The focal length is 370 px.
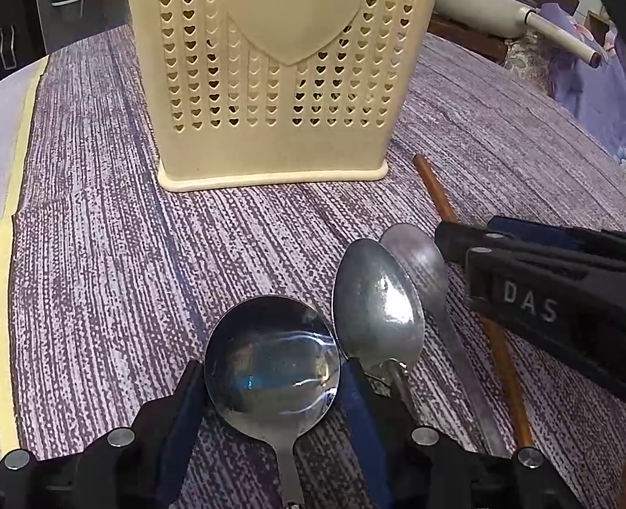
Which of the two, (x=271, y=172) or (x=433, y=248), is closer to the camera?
(x=433, y=248)

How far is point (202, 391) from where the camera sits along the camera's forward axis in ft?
0.348

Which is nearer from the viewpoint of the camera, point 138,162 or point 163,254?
point 163,254

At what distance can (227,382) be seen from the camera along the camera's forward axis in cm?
10.8

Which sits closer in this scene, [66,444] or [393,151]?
[66,444]

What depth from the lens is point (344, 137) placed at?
0.606 feet

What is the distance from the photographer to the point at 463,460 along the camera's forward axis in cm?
6.6

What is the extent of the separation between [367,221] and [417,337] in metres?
0.072

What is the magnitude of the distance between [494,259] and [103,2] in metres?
0.979

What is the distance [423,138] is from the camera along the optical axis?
253mm

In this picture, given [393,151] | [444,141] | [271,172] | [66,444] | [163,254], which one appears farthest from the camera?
[444,141]

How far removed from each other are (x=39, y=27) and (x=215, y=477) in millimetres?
820

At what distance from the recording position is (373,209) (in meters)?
0.192

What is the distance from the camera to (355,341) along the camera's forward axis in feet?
0.428

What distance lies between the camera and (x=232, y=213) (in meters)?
0.176

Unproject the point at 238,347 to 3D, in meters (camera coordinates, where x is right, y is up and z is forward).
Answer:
(-0.024, -0.029, 0.112)

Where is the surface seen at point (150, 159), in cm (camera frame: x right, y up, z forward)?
(-9.6, 5.9, 20.0)

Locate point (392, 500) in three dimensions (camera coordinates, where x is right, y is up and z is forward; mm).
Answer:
(18, -49, 61)

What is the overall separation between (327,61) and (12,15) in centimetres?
74.1

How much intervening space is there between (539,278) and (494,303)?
0.017m

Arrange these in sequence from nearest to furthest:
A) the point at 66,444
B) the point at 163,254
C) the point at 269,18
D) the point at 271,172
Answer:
the point at 66,444
the point at 269,18
the point at 163,254
the point at 271,172

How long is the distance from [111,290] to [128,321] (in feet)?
0.063

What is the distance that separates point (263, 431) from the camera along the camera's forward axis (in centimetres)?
10.5
